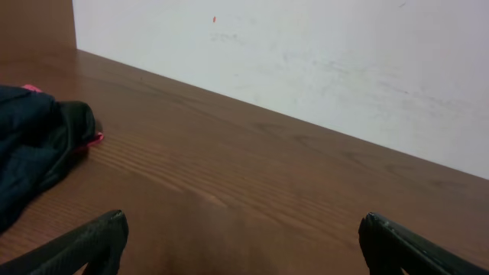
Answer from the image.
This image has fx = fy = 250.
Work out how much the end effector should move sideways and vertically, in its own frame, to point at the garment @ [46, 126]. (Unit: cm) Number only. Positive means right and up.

(-24.2, -4.7)

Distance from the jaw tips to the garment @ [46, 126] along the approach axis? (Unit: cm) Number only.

20.2

